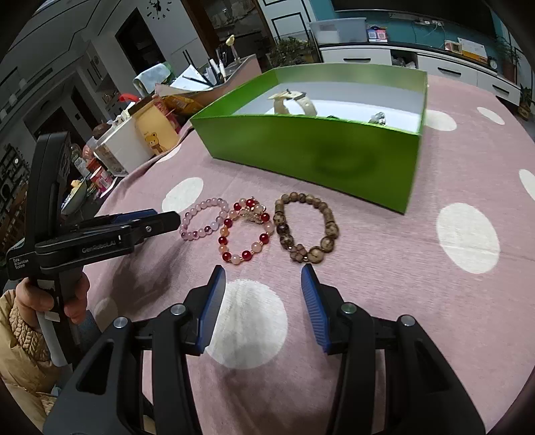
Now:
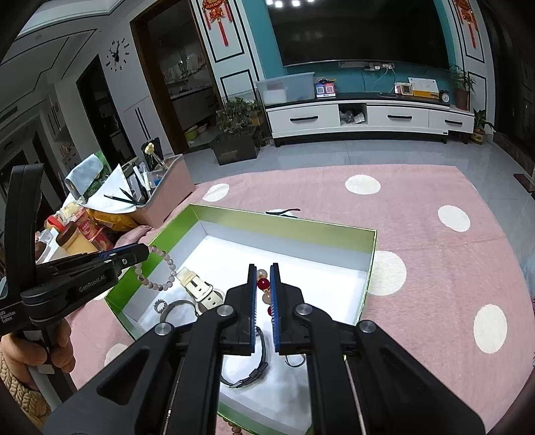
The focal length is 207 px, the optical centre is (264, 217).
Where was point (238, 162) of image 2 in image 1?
hidden
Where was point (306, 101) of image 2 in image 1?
[359, 44]
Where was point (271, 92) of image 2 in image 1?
[324, 33]
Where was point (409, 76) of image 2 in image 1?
[458, 36]
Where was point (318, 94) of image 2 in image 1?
[370, 39]
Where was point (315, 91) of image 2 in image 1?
[367, 35]
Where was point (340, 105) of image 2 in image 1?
[392, 51]
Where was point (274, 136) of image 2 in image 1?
hidden
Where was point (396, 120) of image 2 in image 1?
[446, 73]
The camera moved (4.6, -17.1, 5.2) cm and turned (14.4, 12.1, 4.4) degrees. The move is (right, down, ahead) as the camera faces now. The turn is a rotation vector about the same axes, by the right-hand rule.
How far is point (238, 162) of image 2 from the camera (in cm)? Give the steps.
Match in image 1: hidden, so can't triangulate
Depth ~ 176.1 cm
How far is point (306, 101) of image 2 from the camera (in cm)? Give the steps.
Match in image 1: (359, 44)
Lens distortion: too large to triangulate
Depth ~ 145.2 cm
